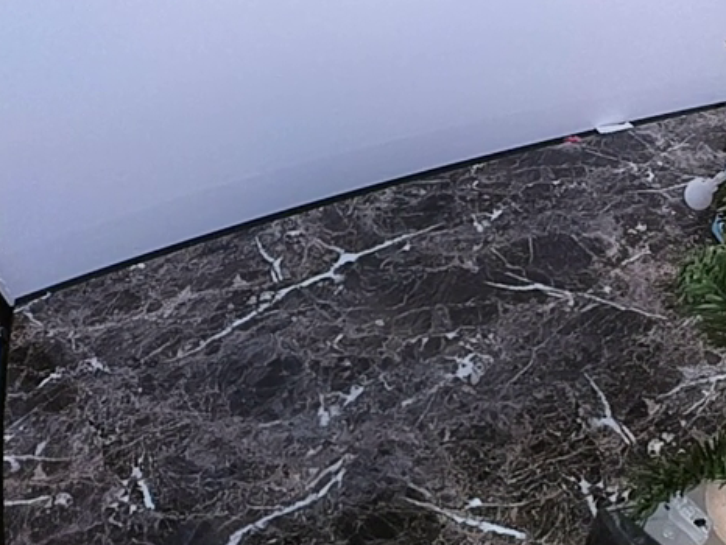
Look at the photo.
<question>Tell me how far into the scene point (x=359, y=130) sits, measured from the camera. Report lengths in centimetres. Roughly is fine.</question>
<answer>56</answer>
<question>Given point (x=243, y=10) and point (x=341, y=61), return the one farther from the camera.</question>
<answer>point (x=341, y=61)</answer>
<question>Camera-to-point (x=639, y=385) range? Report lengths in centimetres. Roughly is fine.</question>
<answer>38</answer>
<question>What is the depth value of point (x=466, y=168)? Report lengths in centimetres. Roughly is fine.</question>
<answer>60</answer>
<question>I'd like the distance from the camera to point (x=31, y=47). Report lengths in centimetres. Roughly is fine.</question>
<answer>38</answer>
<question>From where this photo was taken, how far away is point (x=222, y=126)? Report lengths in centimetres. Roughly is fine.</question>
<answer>50</answer>
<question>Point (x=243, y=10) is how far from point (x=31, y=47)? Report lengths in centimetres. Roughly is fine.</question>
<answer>19</answer>
